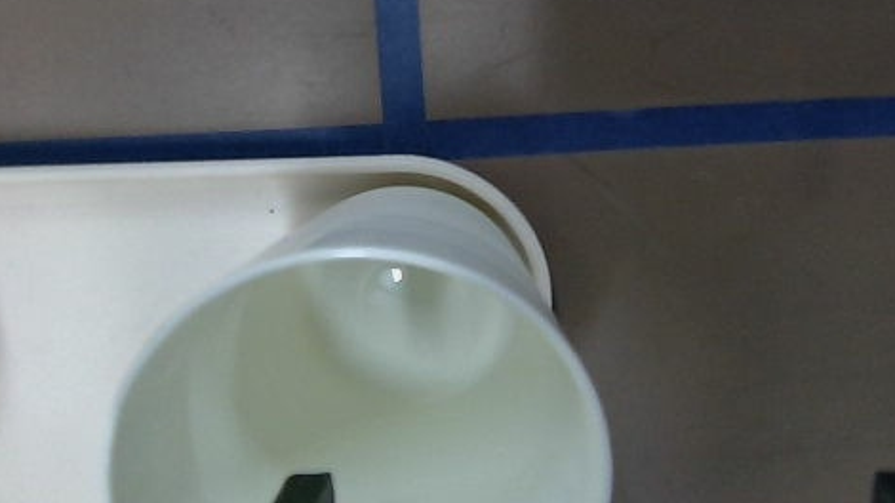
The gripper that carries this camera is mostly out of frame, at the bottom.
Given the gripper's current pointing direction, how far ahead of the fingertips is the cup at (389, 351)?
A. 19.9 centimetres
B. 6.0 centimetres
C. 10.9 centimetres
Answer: B
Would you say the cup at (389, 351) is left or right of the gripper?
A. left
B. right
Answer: A
